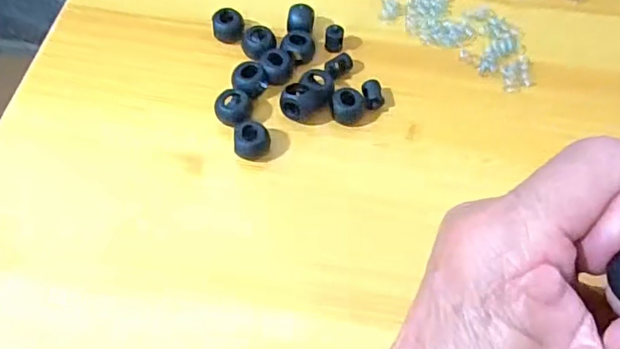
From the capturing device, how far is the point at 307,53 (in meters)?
0.276

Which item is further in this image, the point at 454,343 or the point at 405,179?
the point at 405,179

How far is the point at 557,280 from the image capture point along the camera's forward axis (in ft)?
0.399

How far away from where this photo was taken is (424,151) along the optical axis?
255mm

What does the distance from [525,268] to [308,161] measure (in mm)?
141

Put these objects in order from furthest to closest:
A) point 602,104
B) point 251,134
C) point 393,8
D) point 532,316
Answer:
point 393,8, point 602,104, point 251,134, point 532,316

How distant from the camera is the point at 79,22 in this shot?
0.288 meters

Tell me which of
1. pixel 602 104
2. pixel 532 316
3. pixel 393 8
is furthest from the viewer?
pixel 393 8

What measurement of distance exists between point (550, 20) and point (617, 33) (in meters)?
0.037

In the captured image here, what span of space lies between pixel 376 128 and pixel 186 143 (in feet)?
0.296

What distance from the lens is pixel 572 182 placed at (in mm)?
127

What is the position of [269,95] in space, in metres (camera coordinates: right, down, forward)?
(-0.020, -0.039, 0.267)

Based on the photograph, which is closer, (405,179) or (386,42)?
(405,179)

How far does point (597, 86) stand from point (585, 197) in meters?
0.180

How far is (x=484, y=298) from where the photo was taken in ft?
0.403

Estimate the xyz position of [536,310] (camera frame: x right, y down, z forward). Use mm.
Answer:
(51, 30, 121)

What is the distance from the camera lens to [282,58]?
0.267 m

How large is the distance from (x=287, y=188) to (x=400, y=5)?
0.425 feet

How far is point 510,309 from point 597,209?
0.032m

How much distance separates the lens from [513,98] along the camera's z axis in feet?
0.886

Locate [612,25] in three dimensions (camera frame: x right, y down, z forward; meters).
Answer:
(0.169, -0.083, 0.301)

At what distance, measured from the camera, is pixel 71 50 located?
0.914ft
